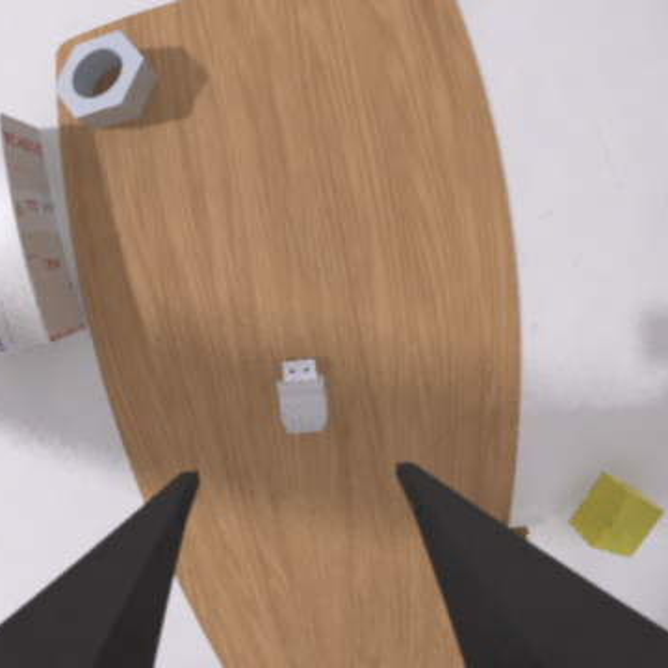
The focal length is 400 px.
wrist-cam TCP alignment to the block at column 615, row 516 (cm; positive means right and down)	(+19.5, +8.5)
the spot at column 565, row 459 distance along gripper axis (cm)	7.7
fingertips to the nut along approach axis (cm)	7.5
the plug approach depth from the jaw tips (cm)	7.1
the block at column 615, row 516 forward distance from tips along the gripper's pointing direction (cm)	4.5
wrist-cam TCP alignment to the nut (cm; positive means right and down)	(-9.2, -14.7)
